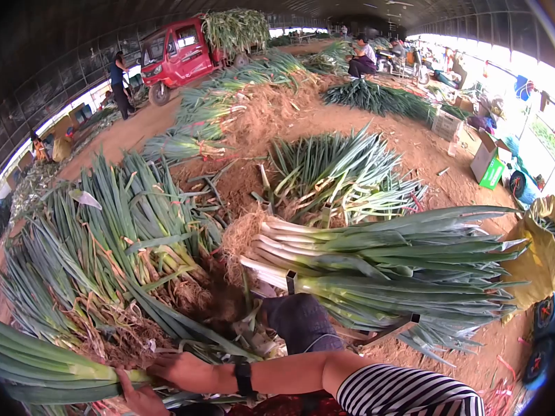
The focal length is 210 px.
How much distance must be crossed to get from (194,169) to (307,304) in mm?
1478

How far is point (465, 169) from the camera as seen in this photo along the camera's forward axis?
1.439 metres

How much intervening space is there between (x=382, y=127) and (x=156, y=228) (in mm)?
2127

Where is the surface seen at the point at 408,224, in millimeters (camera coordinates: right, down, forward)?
(356, 47, 497)

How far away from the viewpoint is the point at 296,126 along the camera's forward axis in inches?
78.46

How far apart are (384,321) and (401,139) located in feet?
6.055

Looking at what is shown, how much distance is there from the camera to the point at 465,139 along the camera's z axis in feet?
5.803

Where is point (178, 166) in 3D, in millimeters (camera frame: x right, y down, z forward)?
(-864, -363, 1700)

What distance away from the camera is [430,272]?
46.0 centimetres

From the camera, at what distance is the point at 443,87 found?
318.6cm

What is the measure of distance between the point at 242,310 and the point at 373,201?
2.965 feet

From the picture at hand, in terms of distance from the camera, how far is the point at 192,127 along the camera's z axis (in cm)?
174.0

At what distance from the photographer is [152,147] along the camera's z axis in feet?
5.743

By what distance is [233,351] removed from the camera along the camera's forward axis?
595 millimetres

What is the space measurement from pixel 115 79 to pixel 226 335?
13.197ft

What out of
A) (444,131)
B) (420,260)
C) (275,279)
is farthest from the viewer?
(444,131)

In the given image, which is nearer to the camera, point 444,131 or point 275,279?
point 275,279

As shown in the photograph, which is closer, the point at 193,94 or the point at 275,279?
the point at 275,279

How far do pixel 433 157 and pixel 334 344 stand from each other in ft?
6.430

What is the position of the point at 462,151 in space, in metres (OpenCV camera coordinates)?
(1.984, -0.583, 1.566)

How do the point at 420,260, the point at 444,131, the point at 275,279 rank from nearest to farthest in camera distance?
1. the point at 420,260
2. the point at 275,279
3. the point at 444,131

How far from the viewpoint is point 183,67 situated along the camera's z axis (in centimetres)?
277.1
